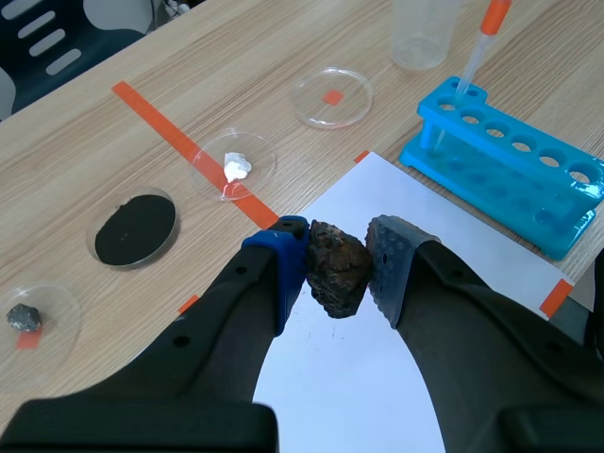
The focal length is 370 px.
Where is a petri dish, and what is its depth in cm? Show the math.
Pixel: (334, 98)
Endpoints: (292, 97), (372, 97)
Size in the image = 372 - 292 = 80 px
Real size ~ 9.2 cm
Depth = focal length * real size / size in the image = 370 * 9.2 / 80 = 42.5 cm
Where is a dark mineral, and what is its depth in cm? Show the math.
Pixel: (338, 277)
Endpoints: (339, 229), (339, 317)
Size in the image = 317 - 229 = 88 px
Real size ~ 3.4 cm
Depth = focal length * real size / size in the image = 370 * 3.4 / 88 = 14.3 cm
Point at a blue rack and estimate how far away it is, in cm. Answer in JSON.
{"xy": [533, 174], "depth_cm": 26.5}
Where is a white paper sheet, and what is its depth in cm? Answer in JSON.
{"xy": [341, 381], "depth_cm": 27.1}
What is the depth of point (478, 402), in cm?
8.5
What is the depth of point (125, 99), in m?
0.462
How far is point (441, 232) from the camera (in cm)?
32.4
